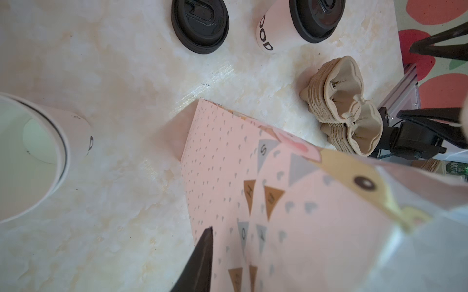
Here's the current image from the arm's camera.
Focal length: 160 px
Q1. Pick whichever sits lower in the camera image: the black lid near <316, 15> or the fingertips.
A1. the fingertips

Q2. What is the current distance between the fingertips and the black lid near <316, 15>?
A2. roughly 25.7 centimetres

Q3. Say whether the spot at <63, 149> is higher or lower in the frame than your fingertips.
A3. higher

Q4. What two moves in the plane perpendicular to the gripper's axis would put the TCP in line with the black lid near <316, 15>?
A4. right by 10.9 centimetres; up by 13.0 centimetres

